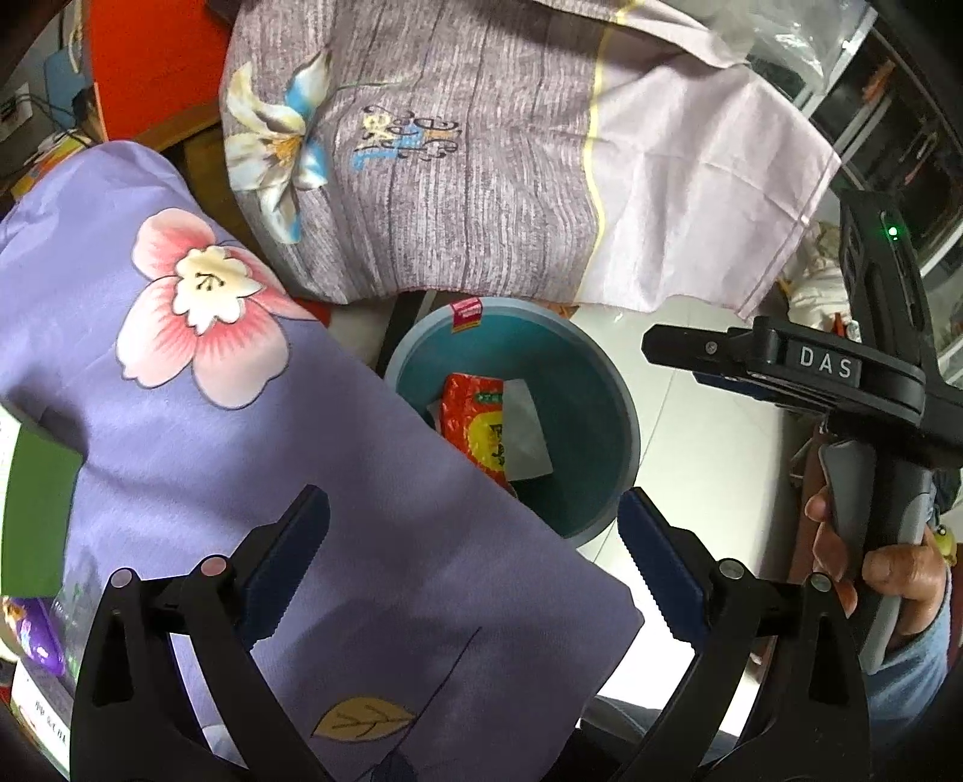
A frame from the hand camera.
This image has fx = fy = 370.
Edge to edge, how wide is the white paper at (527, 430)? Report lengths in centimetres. 4.8
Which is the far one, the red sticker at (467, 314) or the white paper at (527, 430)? white paper
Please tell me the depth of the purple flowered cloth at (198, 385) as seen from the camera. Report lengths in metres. 0.162
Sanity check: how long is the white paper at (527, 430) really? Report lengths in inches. 4.8
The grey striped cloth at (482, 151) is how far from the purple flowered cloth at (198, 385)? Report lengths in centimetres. 34.7
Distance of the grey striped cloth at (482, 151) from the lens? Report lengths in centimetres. 33.6
